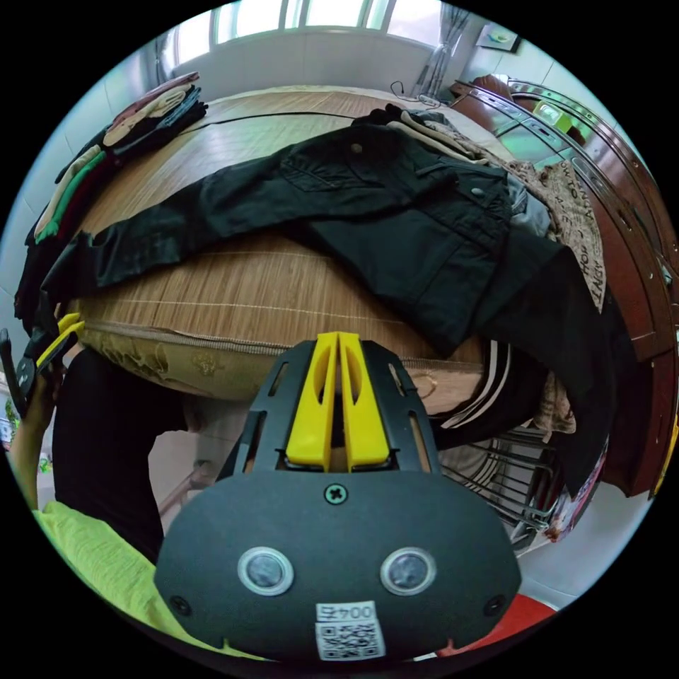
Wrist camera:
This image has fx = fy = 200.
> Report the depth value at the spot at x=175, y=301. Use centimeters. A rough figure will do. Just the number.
20
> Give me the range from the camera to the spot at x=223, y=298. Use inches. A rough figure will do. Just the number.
8
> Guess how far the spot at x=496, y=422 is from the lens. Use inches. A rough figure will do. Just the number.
10
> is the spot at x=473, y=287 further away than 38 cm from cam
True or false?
False.
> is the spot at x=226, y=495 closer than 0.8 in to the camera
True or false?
False.
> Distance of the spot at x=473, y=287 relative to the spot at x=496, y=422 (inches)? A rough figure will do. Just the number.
9
